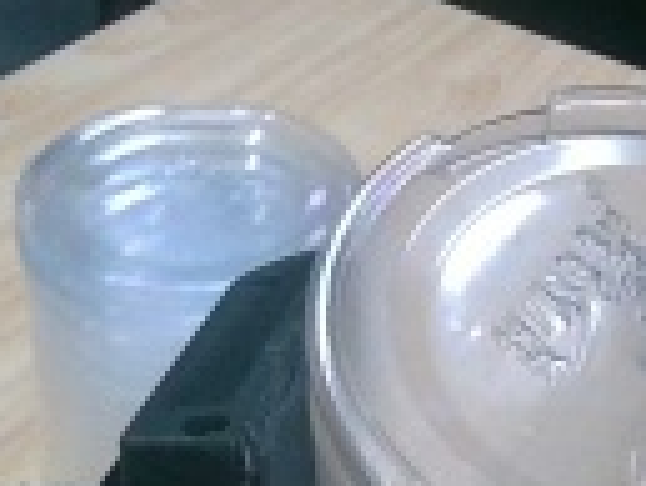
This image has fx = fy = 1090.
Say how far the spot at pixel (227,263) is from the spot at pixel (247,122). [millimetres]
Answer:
Close to 35 millimetres.
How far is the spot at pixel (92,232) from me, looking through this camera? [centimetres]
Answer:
Its depth is about 15.9 centimetres.
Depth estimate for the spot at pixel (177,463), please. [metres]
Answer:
Somewhere near 0.075 metres.
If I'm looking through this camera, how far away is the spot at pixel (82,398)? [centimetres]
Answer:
Close to 16.8 centimetres.
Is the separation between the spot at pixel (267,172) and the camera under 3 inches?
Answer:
No.
